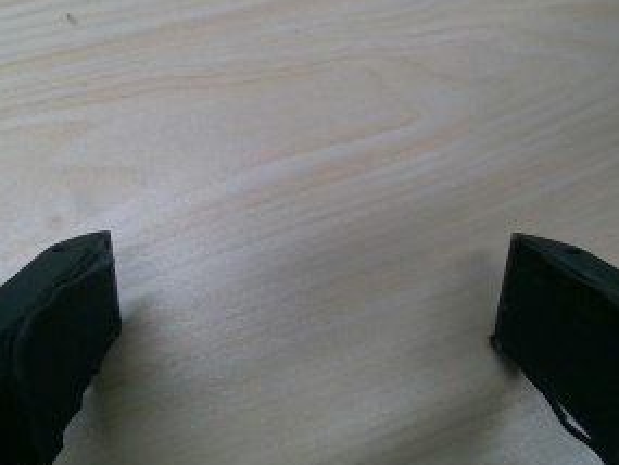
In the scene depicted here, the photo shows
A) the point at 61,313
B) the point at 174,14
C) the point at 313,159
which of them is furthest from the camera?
the point at 174,14

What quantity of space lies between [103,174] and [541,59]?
13.7cm

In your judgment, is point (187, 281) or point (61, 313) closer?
point (61, 313)

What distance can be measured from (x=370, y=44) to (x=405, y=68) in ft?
0.046

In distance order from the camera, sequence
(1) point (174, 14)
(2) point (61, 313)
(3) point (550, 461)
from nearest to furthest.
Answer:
(2) point (61, 313), (3) point (550, 461), (1) point (174, 14)

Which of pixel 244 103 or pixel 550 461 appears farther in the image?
pixel 244 103

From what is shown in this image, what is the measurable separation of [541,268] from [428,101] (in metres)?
0.073

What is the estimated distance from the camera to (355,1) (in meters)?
0.160

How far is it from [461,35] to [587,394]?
0.119 meters

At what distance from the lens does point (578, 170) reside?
5.39 inches

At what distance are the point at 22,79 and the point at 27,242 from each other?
5.6 cm

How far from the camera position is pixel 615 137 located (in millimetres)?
142

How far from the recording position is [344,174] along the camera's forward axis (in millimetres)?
130

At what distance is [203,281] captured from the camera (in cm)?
11.5

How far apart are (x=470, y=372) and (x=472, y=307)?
0.052 feet

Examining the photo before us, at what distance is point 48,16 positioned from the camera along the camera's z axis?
0.148 metres

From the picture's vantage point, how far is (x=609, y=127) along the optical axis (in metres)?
0.144

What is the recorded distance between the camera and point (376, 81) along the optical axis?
0.145 meters

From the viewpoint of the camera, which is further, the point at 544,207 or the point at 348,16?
the point at 348,16

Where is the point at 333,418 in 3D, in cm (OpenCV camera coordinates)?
(0.5, 4.1, 10.4)

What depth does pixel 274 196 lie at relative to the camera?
0.413ft

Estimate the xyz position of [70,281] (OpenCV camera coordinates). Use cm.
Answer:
(-3.9, 0.8, 7.3)

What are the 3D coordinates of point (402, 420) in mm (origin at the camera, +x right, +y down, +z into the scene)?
(20, 41, 105)
